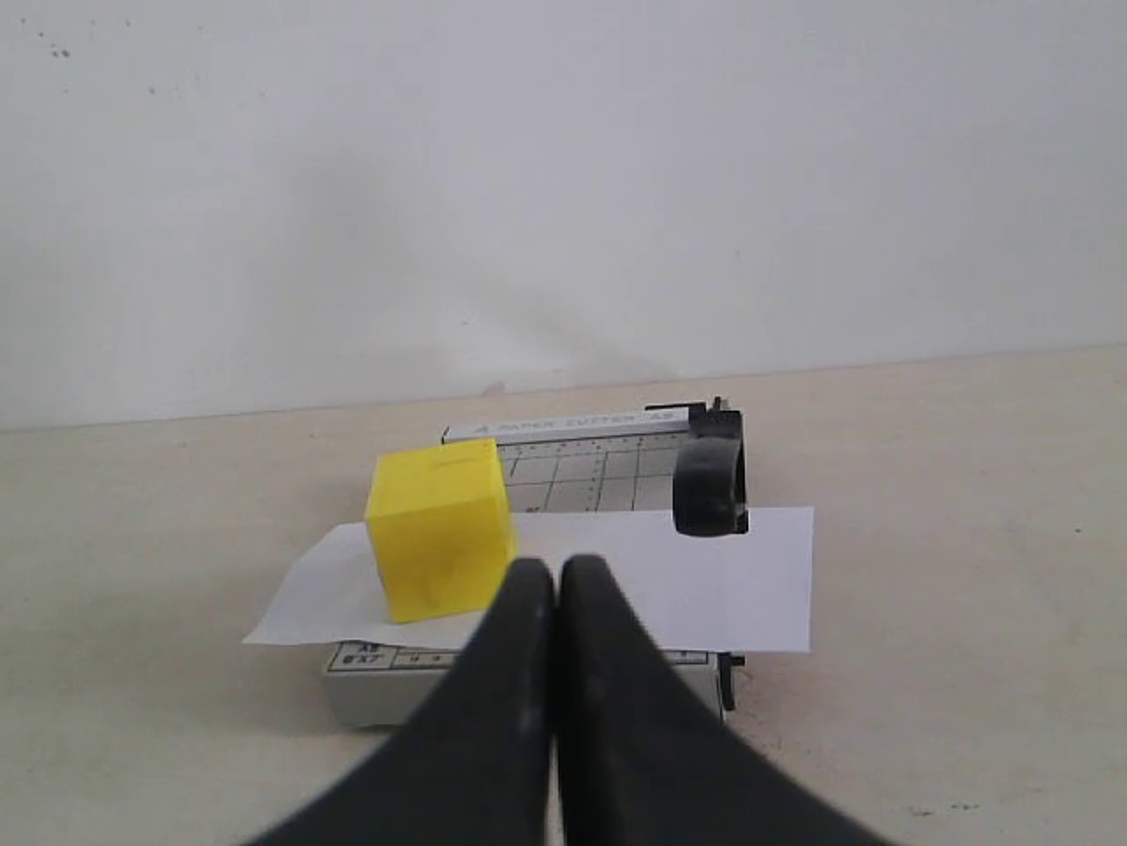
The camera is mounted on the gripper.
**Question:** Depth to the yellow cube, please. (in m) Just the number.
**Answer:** 0.392

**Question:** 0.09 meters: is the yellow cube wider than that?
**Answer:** nope

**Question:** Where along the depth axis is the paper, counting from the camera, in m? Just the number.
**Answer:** 0.391

